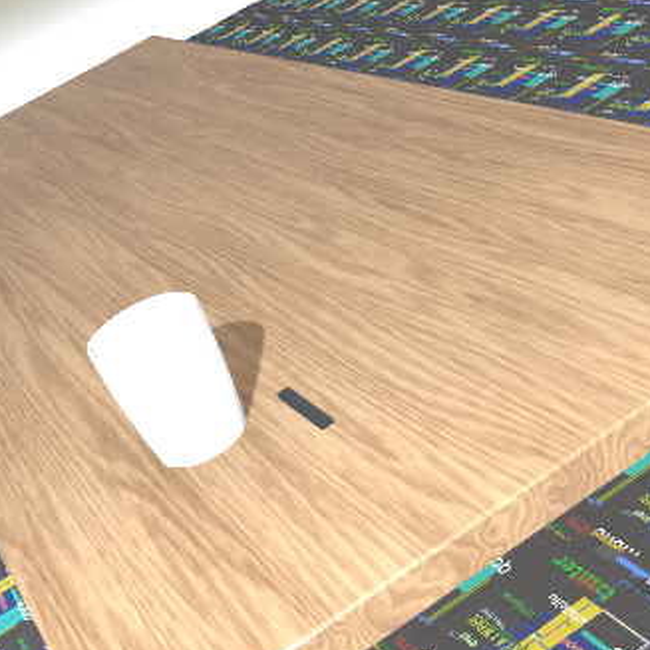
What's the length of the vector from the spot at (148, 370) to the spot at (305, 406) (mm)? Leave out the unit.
105
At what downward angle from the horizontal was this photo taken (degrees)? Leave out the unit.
25
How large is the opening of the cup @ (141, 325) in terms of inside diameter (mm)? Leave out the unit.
72
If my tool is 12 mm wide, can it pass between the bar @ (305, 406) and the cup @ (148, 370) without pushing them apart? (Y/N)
Y
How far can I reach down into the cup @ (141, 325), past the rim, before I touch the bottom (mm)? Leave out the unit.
87
